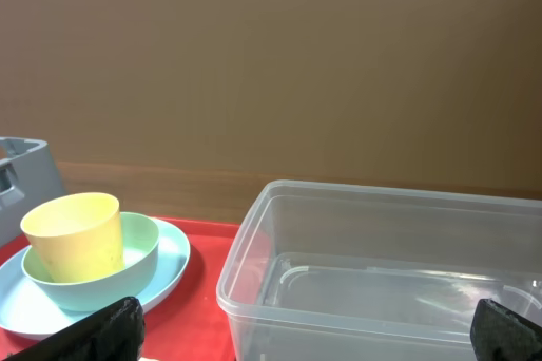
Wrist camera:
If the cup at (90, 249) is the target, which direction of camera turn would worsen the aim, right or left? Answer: right
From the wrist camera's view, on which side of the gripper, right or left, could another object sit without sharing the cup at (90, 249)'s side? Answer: right
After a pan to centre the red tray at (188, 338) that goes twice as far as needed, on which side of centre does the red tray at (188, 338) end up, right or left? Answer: right
